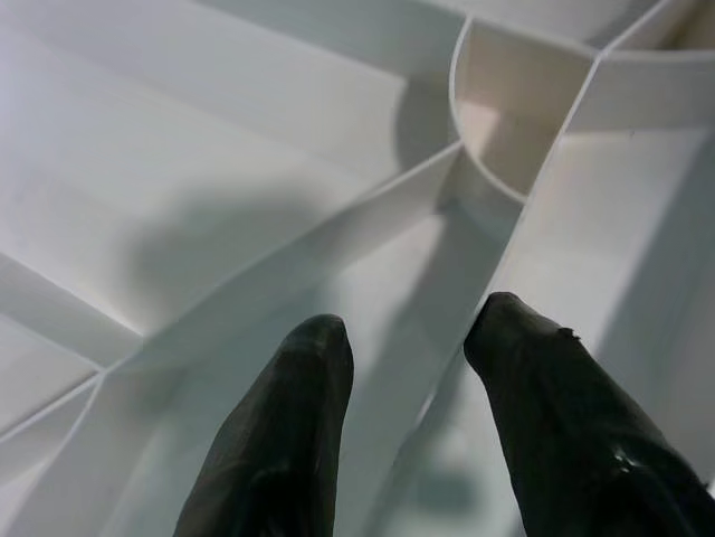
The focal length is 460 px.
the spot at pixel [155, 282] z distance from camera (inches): 6.3
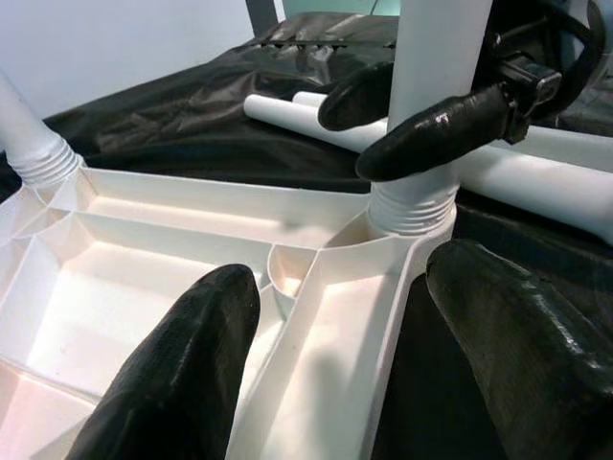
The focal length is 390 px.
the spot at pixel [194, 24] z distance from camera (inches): 24.4
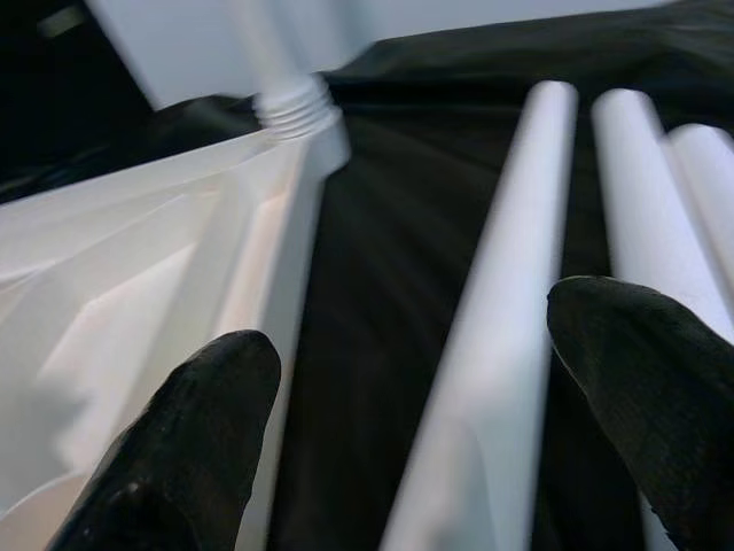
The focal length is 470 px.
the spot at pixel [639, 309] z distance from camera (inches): 2.9
